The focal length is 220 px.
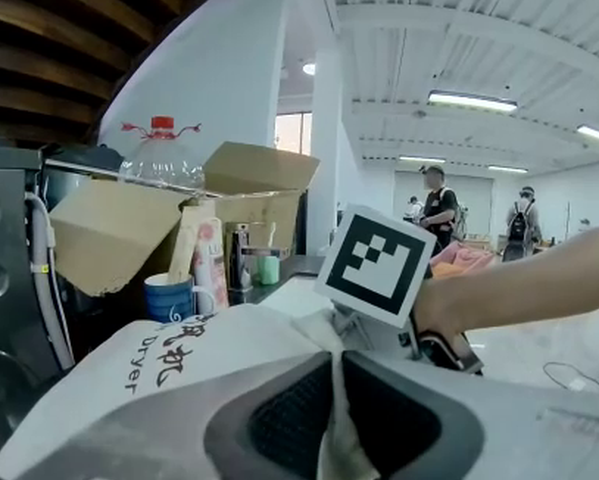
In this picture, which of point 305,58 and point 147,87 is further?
point 305,58

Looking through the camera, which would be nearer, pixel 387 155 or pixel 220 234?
pixel 220 234

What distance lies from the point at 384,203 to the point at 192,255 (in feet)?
15.953

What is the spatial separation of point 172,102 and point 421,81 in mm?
2793

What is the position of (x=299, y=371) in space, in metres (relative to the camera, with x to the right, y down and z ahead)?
(-0.001, 0.055, 0.086)

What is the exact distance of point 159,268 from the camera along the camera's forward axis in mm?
375

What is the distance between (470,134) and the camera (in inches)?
125.84

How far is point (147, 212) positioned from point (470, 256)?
1.732 m

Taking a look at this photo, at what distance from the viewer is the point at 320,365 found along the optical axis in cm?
9.3

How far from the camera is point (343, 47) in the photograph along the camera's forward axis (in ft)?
5.548

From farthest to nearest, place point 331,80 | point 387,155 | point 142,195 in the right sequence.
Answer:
point 387,155 > point 331,80 > point 142,195

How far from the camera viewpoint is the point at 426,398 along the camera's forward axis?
0.057 m

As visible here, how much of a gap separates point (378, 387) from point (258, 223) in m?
0.592

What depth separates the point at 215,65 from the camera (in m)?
1.138

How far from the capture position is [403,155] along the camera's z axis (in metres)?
4.344

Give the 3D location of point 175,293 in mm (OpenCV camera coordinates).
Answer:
(-179, 77, 301)

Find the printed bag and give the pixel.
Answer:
(133,364)

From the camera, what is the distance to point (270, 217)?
70.1cm
